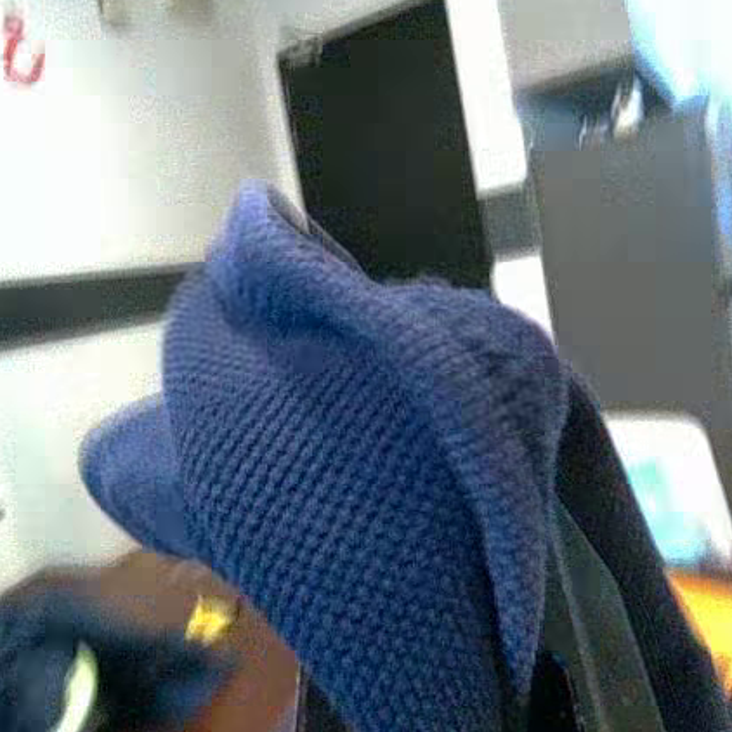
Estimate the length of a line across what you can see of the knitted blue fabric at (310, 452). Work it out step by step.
True size ≈ 4.5 cm
Edges: (164, 364), (541, 591)
Size in pixels = √((541 - 164)² + (591 - 364)²) = 440 px
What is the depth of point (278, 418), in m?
0.065
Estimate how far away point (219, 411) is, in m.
0.068
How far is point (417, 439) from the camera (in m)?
0.062
